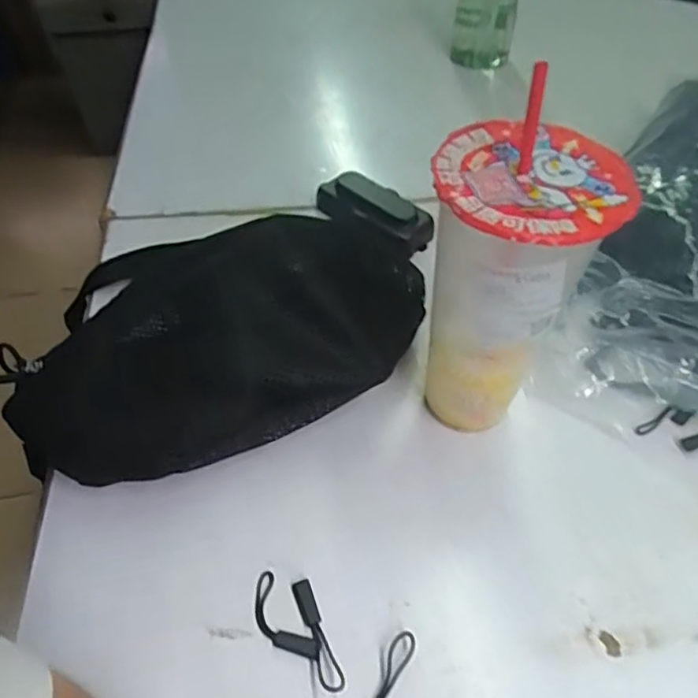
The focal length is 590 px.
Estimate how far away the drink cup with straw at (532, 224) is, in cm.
32.6
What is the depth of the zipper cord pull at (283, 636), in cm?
30.8
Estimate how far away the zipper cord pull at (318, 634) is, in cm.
30.4
